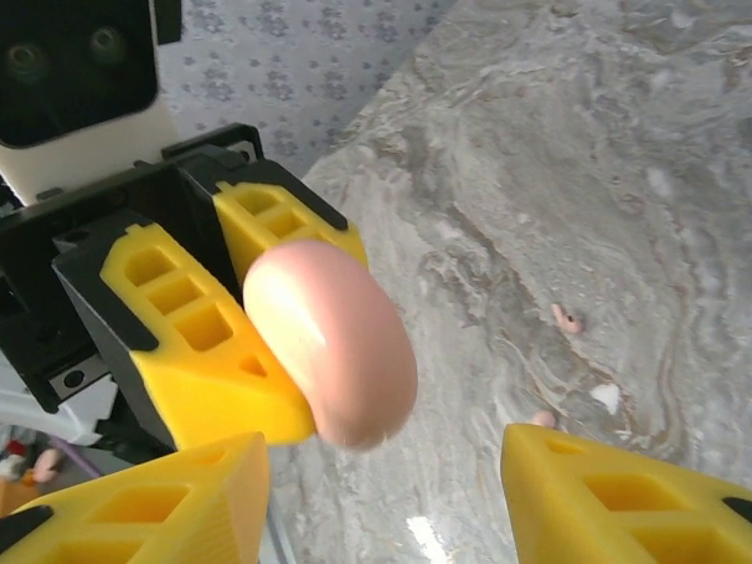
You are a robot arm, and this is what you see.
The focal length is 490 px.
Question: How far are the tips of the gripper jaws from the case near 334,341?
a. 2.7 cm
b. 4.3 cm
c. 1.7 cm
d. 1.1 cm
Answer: a.

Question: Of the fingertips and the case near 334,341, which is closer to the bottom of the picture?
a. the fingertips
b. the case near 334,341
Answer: a.

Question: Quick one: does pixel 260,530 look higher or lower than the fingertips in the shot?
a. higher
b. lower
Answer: b.

